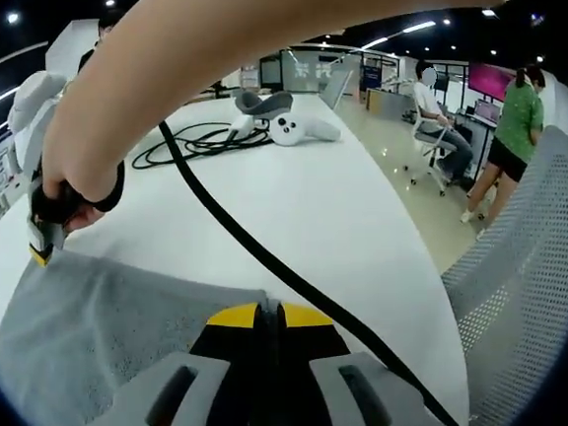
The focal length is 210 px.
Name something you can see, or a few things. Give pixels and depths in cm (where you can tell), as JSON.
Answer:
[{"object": "mesh chair", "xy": [532, 266]}, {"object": "white table", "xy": [295, 207], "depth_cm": 22.0}, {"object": "grey towel", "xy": [88, 316]}, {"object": "black cable", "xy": [268, 263]}]

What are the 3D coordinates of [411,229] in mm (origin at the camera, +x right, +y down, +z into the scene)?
(132, 17, 187)

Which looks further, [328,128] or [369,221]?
[328,128]

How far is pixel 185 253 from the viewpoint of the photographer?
166mm

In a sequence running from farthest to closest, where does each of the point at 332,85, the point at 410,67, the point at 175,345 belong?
the point at 410,67 > the point at 332,85 > the point at 175,345

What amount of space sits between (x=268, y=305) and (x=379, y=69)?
697.9cm

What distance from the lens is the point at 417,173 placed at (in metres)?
2.072

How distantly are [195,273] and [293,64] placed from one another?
21.198 ft

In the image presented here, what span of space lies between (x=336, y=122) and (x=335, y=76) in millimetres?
674

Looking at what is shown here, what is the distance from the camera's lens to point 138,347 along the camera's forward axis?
0.091 m

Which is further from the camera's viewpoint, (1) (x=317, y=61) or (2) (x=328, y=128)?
(1) (x=317, y=61)

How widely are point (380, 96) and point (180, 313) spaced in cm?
564.1

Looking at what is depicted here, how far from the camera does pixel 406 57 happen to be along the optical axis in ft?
13.929

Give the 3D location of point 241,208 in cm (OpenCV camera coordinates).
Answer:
(-4.6, -0.5, 22.0)

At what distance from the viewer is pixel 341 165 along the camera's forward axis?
306mm

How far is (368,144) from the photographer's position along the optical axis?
2.770 metres

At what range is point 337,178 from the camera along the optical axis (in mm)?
272

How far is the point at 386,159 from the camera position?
2.390 m
